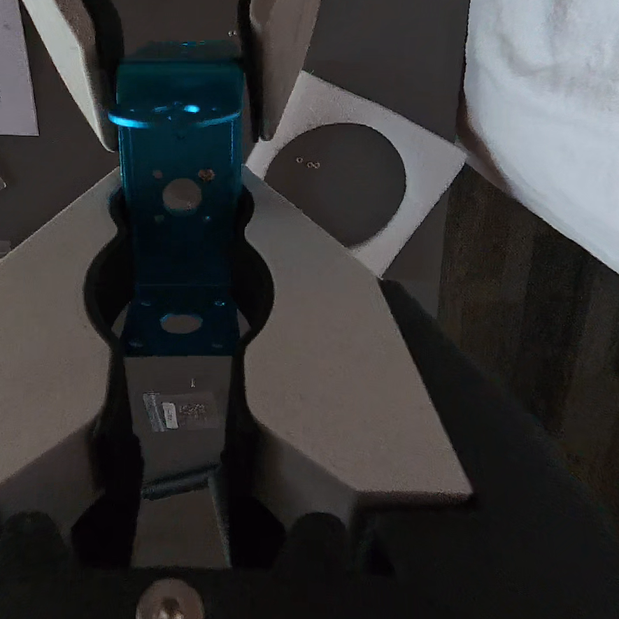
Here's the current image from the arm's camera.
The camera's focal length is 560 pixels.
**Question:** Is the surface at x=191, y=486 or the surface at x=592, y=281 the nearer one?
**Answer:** the surface at x=191, y=486

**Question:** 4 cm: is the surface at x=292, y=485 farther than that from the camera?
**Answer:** yep

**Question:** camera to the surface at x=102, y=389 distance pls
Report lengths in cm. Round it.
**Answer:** around 7 cm

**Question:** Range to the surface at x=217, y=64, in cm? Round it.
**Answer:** around 10 cm

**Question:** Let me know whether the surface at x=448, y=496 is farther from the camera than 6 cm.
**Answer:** yep

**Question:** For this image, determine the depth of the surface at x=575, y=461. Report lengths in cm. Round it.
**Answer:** around 217 cm

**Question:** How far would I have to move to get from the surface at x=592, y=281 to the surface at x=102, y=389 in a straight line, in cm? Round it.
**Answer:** around 185 cm

